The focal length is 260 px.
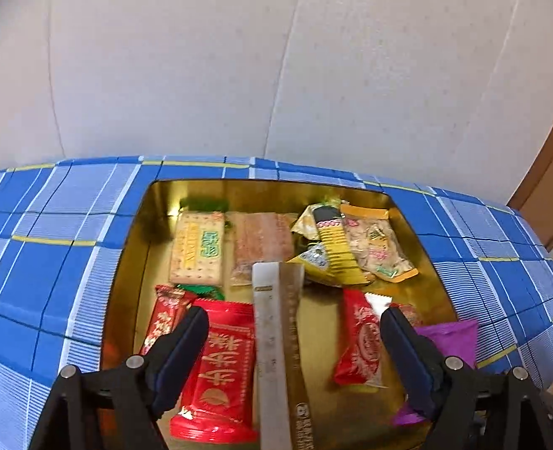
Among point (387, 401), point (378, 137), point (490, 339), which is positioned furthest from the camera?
point (378, 137)

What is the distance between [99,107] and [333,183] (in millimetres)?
401

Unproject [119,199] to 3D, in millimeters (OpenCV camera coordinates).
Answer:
(-202, -34, 285)

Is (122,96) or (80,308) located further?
(122,96)

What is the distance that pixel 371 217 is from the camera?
0.898 feet

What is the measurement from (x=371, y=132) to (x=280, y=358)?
1.239ft

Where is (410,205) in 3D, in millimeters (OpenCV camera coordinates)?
(214, -33, 372)

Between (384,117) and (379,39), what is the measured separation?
0.137m

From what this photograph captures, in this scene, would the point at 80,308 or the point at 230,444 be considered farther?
the point at 80,308

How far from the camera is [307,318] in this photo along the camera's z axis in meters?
0.211

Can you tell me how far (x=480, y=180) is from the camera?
0.476 meters

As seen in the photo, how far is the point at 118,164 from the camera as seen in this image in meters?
0.341

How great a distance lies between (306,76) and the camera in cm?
33.0

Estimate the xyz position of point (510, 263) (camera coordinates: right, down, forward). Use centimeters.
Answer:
(41.9, 6.3, 31.3)

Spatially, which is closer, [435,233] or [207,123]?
[435,233]

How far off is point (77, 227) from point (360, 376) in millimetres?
334

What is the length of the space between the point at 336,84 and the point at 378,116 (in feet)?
0.305

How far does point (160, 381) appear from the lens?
6.5cm

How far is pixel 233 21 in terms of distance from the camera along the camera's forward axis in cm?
26.3

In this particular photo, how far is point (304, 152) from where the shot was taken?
421 millimetres

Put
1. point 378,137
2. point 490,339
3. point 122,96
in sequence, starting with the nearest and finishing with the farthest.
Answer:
1. point 490,339
2. point 122,96
3. point 378,137

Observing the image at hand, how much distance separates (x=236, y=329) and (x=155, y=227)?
146mm

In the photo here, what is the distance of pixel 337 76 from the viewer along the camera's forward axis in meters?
0.331
